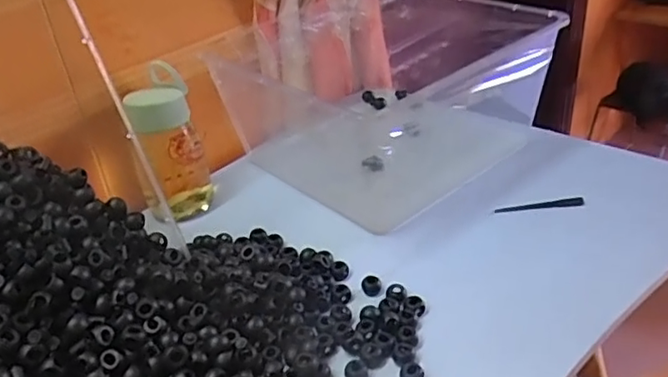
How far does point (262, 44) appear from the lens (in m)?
0.76

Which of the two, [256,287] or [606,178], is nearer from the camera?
[256,287]

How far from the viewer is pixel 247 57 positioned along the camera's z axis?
0.74 meters

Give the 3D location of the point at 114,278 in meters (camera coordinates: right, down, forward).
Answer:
(-0.172, 0.070, 0.460)

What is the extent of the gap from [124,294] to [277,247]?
16.4 cm

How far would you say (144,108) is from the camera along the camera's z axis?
1.965ft

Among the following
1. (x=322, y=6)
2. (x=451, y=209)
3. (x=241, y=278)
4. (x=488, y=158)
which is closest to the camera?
(x=241, y=278)

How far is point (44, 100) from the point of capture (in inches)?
23.25

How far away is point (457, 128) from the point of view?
2.246ft

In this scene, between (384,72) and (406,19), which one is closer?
(384,72)

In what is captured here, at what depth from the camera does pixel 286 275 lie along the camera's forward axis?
0.51 metres

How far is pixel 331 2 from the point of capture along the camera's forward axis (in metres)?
0.80

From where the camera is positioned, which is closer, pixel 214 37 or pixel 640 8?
pixel 214 37

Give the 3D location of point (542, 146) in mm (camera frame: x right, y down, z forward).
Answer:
(238, -48, 670)

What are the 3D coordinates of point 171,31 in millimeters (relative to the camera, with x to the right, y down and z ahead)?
(-181, -175, 657)

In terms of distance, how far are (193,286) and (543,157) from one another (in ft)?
1.33

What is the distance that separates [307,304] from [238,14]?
406 millimetres

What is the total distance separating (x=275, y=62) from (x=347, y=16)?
0.429 feet

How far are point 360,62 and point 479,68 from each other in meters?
0.34

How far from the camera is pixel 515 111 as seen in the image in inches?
28.90

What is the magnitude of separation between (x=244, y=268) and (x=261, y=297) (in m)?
0.04

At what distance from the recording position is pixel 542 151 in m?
0.66

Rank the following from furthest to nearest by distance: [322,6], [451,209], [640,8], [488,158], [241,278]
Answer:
1. [640,8]
2. [322,6]
3. [488,158]
4. [451,209]
5. [241,278]
